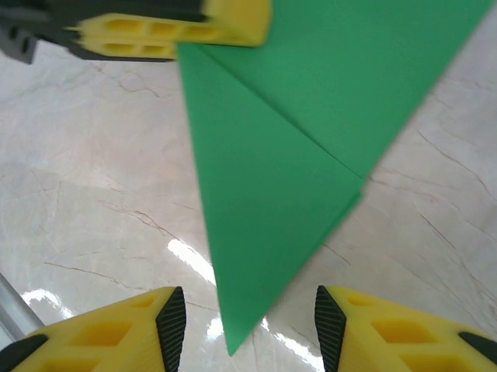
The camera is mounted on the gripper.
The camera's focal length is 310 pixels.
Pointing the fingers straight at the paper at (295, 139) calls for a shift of 0.019 m to the right and 0.034 m up.
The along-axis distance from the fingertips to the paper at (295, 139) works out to 0.054 m.
